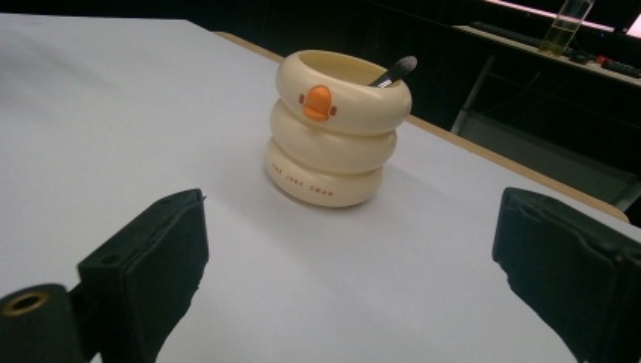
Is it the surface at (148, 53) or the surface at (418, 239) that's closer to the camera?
surface at (418, 239)
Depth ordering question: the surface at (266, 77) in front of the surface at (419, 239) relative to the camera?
No
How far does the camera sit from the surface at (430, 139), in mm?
440
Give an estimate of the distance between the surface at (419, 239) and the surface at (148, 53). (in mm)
434
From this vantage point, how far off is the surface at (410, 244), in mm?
250
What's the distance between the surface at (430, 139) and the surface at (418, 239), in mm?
220
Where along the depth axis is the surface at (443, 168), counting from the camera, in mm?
376
